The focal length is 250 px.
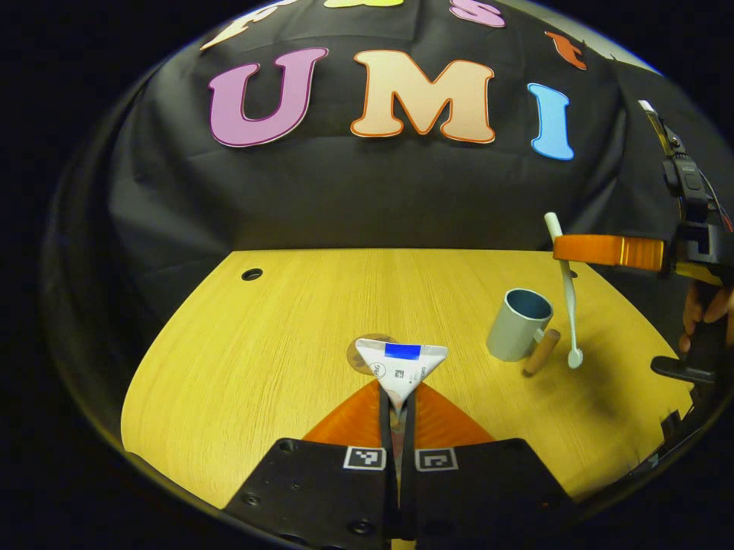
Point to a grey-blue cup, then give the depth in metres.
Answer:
[520,325], 0.260 metres

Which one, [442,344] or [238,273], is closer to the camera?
[442,344]

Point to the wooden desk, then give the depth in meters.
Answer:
(256, 359), 0.317 meters

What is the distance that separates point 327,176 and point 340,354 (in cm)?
42.5

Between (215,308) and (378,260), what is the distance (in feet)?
1.298

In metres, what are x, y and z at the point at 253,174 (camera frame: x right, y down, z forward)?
(-0.272, -0.262, 0.483)

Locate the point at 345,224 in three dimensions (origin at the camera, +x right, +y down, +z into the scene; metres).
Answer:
(-0.056, -0.141, 0.596)

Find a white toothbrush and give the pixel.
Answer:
(570,304)

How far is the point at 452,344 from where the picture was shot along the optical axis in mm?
347

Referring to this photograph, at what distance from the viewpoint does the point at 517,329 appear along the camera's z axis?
0.873ft

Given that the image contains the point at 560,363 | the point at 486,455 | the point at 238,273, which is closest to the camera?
the point at 486,455

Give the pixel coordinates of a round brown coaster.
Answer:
[354, 354]

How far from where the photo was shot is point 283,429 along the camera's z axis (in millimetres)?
220

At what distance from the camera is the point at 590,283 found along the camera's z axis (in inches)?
18.48

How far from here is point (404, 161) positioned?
0.503m

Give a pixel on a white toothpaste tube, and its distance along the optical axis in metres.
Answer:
[401, 367], 0.124 metres

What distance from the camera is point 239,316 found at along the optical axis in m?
0.402

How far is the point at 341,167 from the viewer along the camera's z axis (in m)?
0.503

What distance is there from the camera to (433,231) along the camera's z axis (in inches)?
24.34

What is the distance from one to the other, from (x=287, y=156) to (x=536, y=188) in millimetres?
642

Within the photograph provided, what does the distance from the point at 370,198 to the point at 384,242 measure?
0.139m

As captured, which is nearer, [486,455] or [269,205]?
[486,455]
